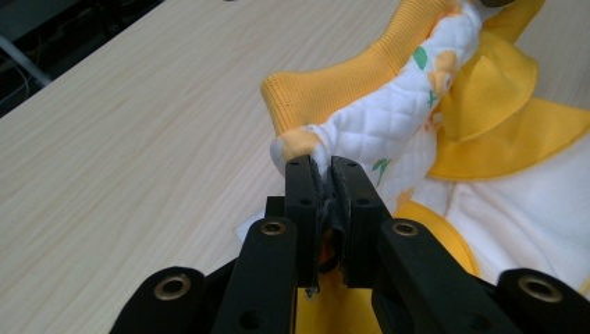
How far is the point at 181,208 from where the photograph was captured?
0.23 m

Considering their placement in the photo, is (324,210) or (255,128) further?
(255,128)

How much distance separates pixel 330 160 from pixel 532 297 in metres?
0.07

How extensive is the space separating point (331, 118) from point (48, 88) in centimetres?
37.9

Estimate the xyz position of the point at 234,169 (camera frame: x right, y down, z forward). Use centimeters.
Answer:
(-4.8, 0.2, 24.4)

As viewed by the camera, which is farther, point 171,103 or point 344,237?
point 171,103

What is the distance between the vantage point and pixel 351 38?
1.035 ft

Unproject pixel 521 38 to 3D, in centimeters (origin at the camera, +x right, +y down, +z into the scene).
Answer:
(21.4, -12.0, 28.0)

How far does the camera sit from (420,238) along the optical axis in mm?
67

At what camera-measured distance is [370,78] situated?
0.12 m

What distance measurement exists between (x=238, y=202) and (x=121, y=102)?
7.29 inches

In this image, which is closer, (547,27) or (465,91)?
(465,91)

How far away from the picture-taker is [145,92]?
313mm

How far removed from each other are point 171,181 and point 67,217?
88 millimetres

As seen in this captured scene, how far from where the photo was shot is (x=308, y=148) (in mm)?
108

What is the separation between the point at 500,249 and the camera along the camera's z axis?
0.588 feet

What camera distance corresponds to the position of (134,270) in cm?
20.9
